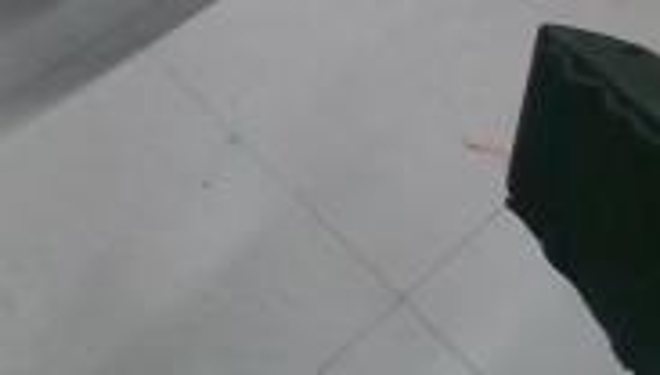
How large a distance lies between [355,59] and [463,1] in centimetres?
3.4

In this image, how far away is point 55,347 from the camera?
148 mm

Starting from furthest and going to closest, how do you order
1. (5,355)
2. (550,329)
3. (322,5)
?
1. (322,5)
2. (550,329)
3. (5,355)

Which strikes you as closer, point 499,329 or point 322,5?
point 499,329

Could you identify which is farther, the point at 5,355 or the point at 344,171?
the point at 344,171

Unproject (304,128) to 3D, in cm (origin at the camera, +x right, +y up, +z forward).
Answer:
(-0.6, 1.4, 18.0)

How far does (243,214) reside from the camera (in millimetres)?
167

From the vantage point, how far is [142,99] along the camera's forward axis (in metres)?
0.18

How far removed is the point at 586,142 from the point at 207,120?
3.84 inches

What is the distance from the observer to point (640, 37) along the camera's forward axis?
206 millimetres

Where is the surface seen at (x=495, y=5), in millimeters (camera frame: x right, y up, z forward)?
(41, 46, 206)

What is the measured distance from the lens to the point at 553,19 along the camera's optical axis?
0.674 ft

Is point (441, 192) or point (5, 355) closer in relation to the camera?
point (5, 355)

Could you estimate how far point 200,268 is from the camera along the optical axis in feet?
0.53

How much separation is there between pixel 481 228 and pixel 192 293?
0.205 ft

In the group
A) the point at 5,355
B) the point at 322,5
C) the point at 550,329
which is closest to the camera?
the point at 5,355

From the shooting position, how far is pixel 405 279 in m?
0.17

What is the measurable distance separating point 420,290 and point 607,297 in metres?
0.07

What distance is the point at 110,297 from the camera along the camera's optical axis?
0.15m

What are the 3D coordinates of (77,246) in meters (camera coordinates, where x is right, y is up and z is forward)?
(-0.052, -0.013, 0.158)

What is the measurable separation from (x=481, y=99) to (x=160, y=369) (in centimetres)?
9.7

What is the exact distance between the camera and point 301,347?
6.13 inches
